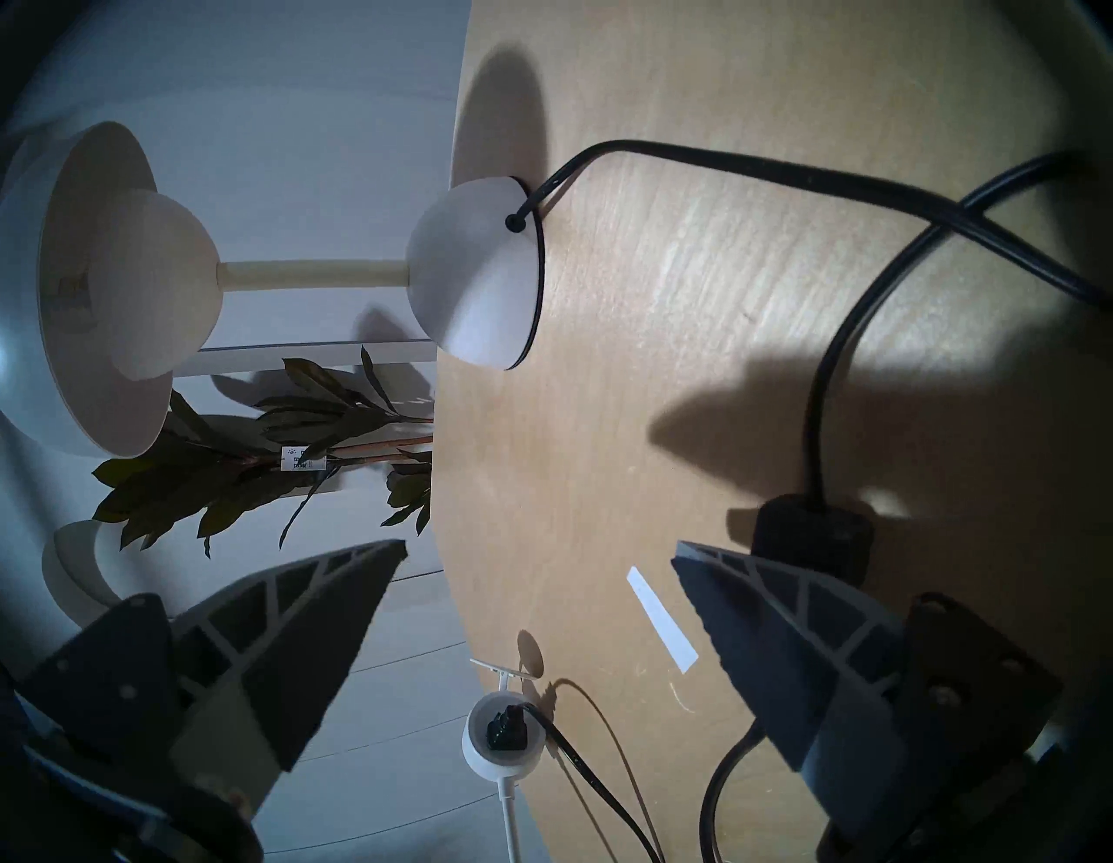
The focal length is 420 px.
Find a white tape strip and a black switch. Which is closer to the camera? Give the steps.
White tape strip: pixel (664, 620), depth ≈ 16.3 cm
Black switch: pixel (811, 530), depth ≈ 9.0 cm
Comparison: 9.0 < 16.3
Answer: black switch
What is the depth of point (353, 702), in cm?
196.9
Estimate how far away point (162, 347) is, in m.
0.178
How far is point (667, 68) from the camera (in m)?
0.126
